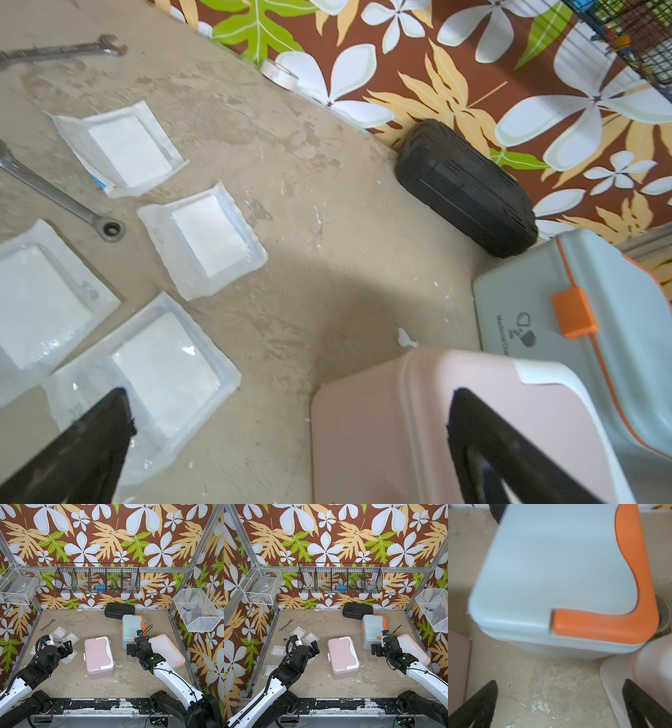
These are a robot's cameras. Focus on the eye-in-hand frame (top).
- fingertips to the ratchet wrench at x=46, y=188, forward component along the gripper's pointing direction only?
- I'd say 0.203 m.
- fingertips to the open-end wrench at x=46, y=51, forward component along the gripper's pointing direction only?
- I'd say 0.328 m.
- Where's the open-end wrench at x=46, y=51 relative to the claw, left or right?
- Looks like left.
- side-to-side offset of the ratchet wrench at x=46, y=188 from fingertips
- Approximately 0.213 m left.
